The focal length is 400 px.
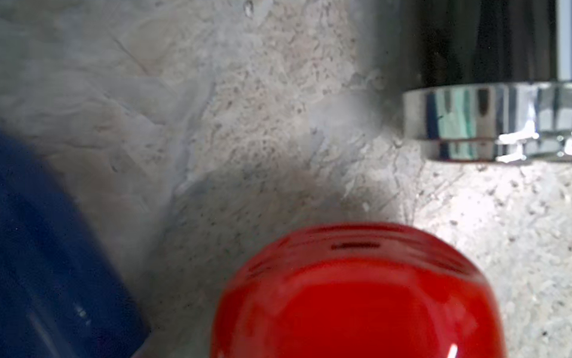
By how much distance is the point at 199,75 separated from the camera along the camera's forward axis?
96 millimetres

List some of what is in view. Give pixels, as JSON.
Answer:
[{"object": "glossy red shaver", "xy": [355, 330]}]

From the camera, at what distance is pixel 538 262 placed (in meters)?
0.102

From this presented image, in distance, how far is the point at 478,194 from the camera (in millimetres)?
99

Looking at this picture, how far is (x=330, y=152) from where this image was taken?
9.8 cm

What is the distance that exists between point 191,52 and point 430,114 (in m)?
0.055

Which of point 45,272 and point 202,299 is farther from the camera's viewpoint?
point 202,299

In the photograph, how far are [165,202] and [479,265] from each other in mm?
81

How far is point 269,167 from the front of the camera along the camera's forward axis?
0.099m

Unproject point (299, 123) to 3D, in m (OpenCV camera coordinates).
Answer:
(0.004, -0.013, 0.097)

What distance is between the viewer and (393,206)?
10.0 cm

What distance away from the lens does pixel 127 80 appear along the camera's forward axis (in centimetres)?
9.6

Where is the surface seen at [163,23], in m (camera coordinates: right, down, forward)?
(-0.026, -0.033, 0.094)

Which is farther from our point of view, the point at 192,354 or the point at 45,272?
the point at 192,354

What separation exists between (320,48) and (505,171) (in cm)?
5.7

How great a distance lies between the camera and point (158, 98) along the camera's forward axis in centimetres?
9.7
